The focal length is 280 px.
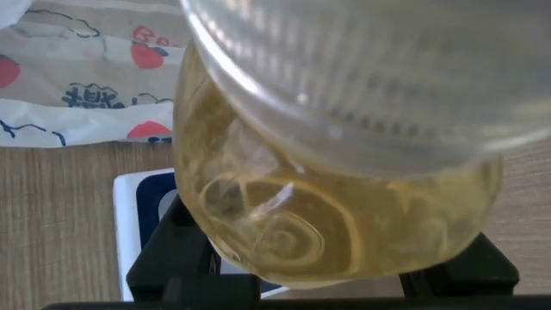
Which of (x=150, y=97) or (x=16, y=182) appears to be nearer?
(x=16, y=182)

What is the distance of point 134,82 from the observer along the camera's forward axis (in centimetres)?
23.6

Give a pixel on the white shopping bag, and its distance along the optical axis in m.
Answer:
[77,95], 0.214 m

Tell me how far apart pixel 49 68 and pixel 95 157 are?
0.08 meters

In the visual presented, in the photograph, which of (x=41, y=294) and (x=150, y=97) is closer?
(x=41, y=294)

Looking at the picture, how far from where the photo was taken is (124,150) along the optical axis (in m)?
0.22

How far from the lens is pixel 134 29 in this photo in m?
0.25

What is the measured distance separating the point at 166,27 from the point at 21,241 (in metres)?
0.20

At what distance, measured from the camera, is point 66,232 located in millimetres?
190

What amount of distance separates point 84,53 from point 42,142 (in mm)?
103

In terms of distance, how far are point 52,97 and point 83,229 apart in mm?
99

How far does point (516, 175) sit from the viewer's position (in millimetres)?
259

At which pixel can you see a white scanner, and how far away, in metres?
(138, 194), 0.165 metres

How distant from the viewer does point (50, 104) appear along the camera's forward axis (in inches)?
7.89

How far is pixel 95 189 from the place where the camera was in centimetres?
20.3

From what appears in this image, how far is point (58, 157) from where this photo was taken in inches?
7.85

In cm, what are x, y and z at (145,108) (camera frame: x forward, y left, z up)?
(17.0, 7.8, 2.8)

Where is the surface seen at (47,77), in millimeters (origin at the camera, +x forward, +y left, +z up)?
(208, 170, 58)

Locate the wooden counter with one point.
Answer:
(52,232)
